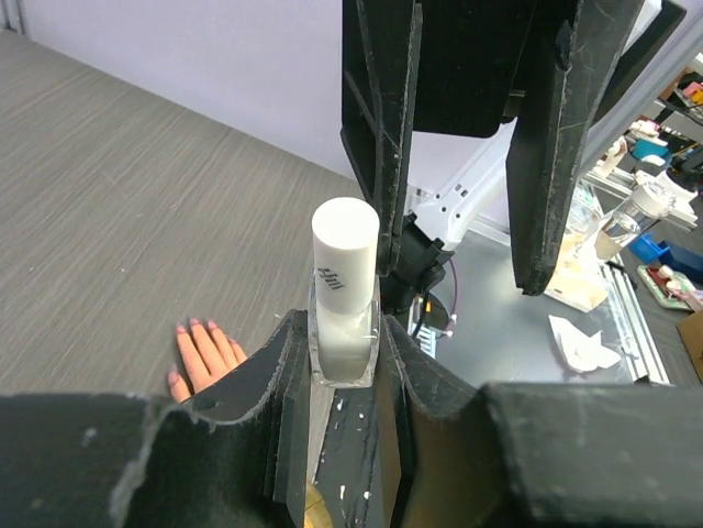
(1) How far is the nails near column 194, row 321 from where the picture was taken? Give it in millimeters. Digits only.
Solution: 495
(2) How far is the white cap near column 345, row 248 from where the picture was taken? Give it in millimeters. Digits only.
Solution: 95
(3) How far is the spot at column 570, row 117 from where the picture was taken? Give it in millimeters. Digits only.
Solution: 106
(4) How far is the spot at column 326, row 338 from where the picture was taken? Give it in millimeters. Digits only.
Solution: 116
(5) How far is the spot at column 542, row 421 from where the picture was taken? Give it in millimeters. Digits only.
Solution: 32
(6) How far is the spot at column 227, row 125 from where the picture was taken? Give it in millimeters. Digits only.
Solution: 776
